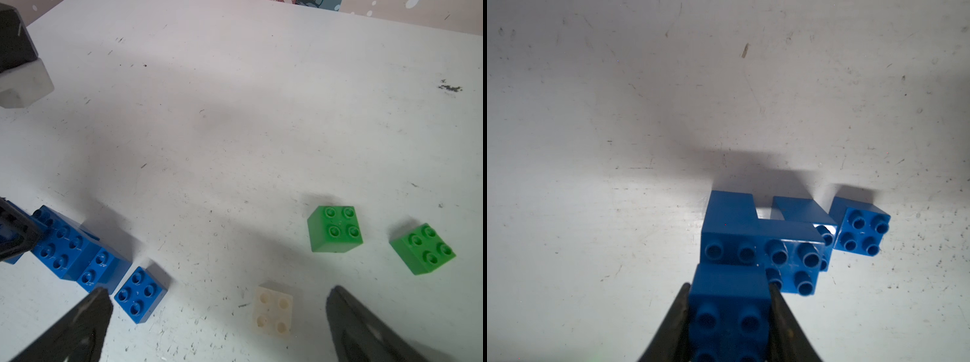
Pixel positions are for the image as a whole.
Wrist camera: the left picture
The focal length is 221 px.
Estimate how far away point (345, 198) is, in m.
0.246
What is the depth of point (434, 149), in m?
0.268
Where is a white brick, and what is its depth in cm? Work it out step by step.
Position in the image: (273, 315)
Opposite edges: (253, 309), (292, 312)
Span in the image = √((292 - 253)² + (312 - 309)²) = 39 px
True span ≈ 3.2 cm
Distance from the camera = focal length × true span / span in the image = 221 × 3.2 / 39 = 18.1 cm
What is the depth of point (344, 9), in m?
0.437
